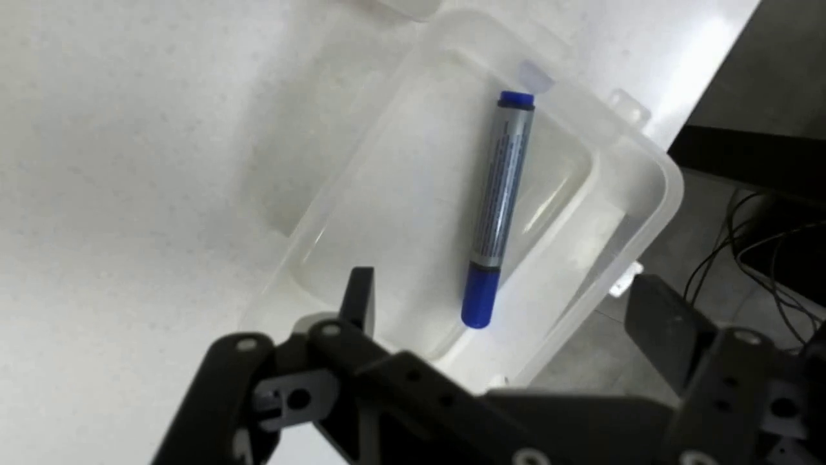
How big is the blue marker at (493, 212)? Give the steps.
Physical size ≈ 12.9 cm
Edges: (471, 327), (518, 92)
Apparent size = √((518 - 471)² + (327 - 92)²) = 240 px
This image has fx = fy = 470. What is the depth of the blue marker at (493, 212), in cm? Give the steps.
Depth = focal length · physical size / apparent size = 470 · 12.9 / 240 = 25.3 cm
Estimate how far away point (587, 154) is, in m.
0.257
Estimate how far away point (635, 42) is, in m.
0.242
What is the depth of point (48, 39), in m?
0.240
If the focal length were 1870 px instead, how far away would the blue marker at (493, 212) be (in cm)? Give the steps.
Depth = focal length · physical size / apparent size = 1870 · 12.9 / 240 = 100.5 cm
